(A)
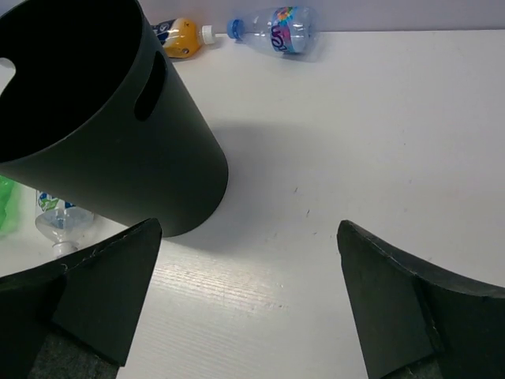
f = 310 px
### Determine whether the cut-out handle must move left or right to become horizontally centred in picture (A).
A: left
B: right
B

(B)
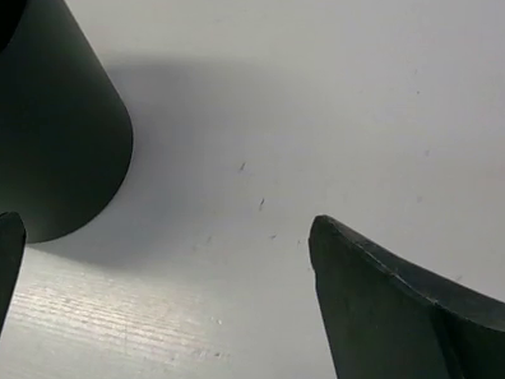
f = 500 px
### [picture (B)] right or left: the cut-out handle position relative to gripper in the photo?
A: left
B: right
A

